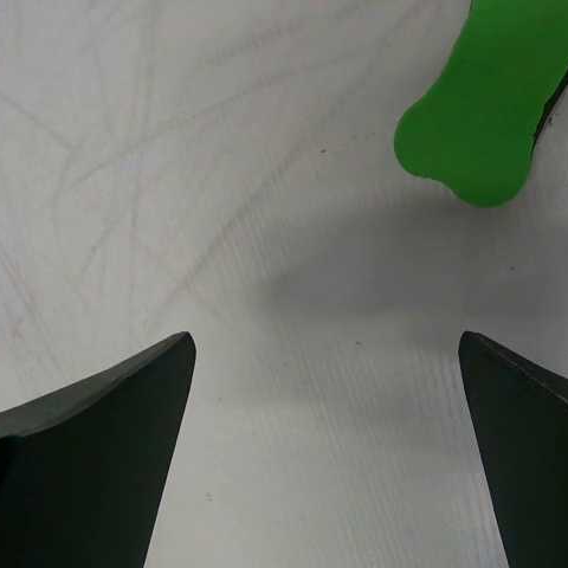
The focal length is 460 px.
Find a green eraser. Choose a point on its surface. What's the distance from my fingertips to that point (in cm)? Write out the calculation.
Where the fingertips would meet: at (324, 344), depth ≈ 14.9 cm
Green eraser: at (468, 136), depth ≈ 13.1 cm
Ahead = object depth - fingertip depth = 13.1 - 14.9 = -1.8 cm
Right of the fingertips ≈ 4.1 cm
Down from the fingertips ≈ -6.1 cm
Total distance = √(ahead² + right² + down²) = √((-1.8)² + 4.1² + (-6.1)²) = 7.6 cm
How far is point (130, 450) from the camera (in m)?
0.10
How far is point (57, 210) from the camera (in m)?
0.23
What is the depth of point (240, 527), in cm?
23.2
